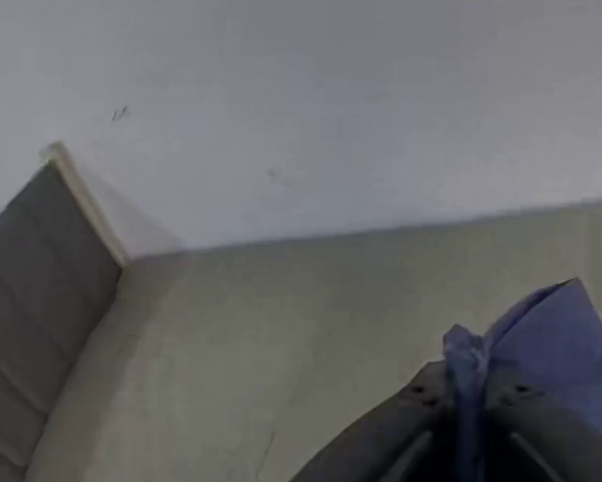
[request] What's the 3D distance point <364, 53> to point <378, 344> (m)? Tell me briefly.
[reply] As the crow flies, point <364, 53> to point <378, 344> is 0.503 m.
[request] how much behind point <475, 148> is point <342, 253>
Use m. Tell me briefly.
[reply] How much farther point <342, 253> is than point <475, 148> from the camera: 0.170 m.
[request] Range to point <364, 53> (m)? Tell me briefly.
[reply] The z-distance from the camera to point <364, 53> is 0.707 m.
